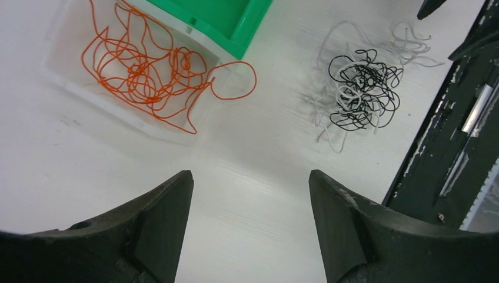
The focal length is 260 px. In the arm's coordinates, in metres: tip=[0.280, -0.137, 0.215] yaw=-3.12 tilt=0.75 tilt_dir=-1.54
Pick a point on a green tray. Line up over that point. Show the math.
Green tray: pixel (226, 19)
Spot straight below the gripper: (254, 136)
Offset right in the image ≈ -0.034 m
Offset up in the image ≈ 0.153 m
Image right, in the arm's axes = (cos(yaw), sin(yaw)) = (cos(-3.12), sin(-3.12)) = (-1.000, -0.022)
Image up, in the arm's axes = (-sin(yaw), cos(yaw)) = (0.022, -1.000)
Move = offset right × image right + offset up × image up = -0.034 × (-1.000, -0.022) + 0.153 × (0.022, -1.000) = (0.037, -0.152) m
New position = tip + move = (0.280, -0.137) + (0.037, -0.152) = (0.317, -0.289) m
Length of the move = √(0.037² + (-0.152)²) = 0.156 m
Lined up already (within 0.02 m)? 0.156 ≥ 0.02, so no
